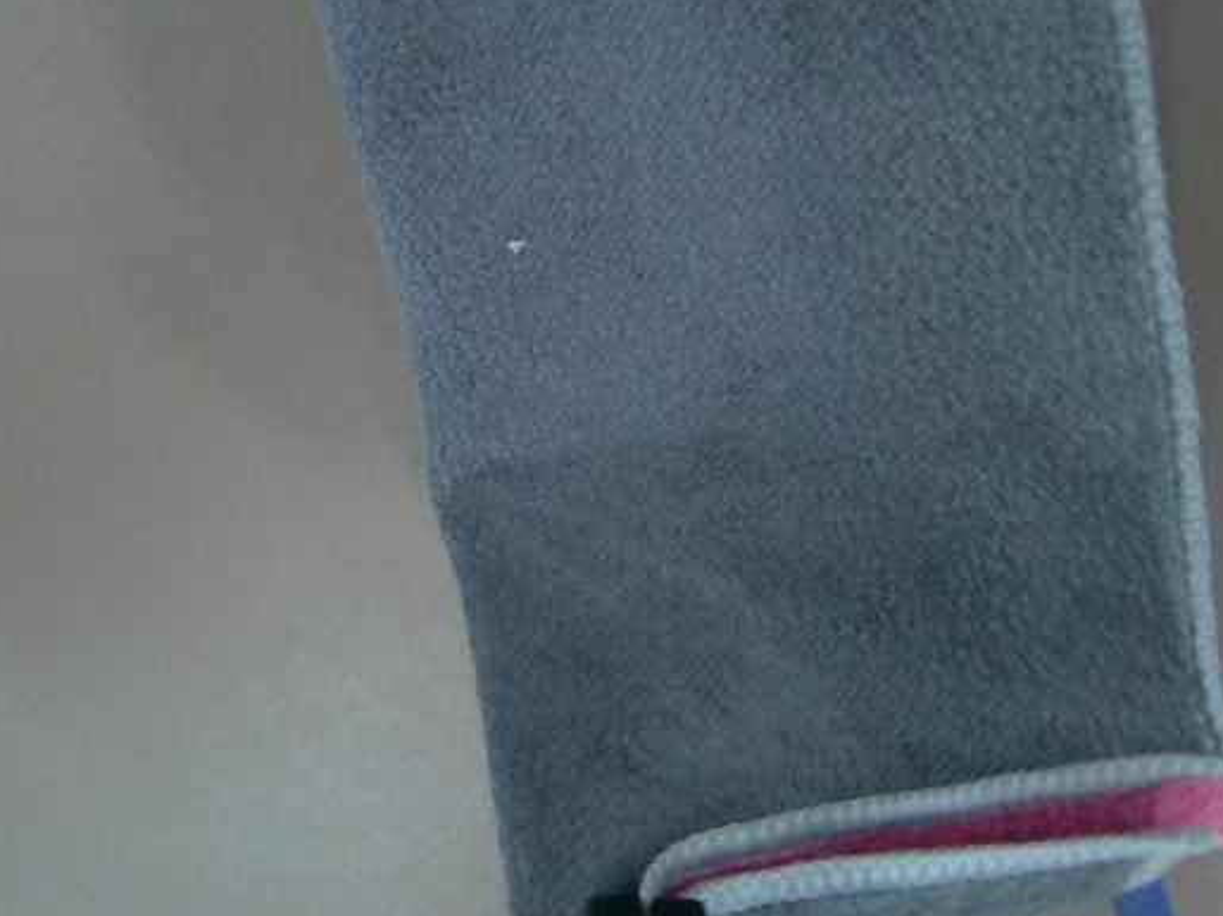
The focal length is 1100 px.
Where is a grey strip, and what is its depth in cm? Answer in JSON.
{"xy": [743, 393], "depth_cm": 19.5}
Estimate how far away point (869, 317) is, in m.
0.185
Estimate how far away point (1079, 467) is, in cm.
18.3
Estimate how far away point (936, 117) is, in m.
0.174
